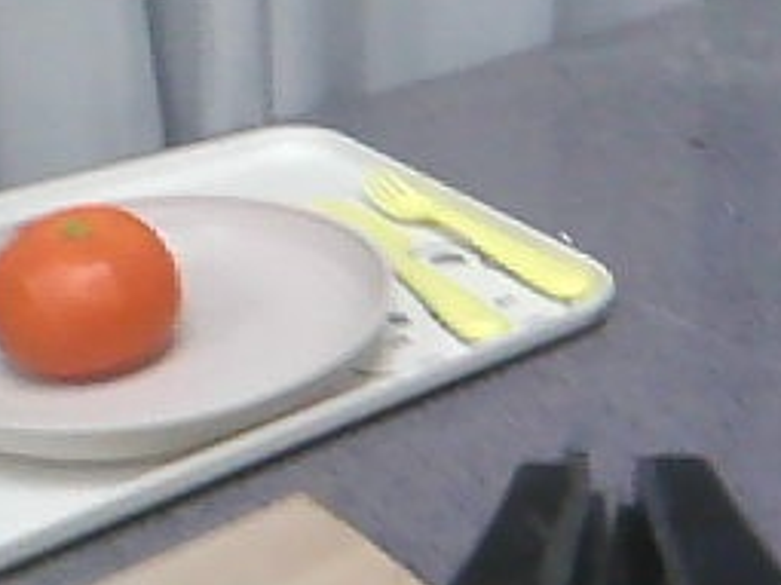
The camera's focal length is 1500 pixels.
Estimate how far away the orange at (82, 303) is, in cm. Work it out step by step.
True size: about 6.7 cm
Edge pixels: (82, 206), (82, 381)
Apparent size = 381 - 206 = 175 px
Distance = focal length * true size / apparent size = 1500 * 6.7 / 175 = 57.4 cm
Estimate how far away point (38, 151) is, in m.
0.79
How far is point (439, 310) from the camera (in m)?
0.64
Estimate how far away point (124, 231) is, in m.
0.58
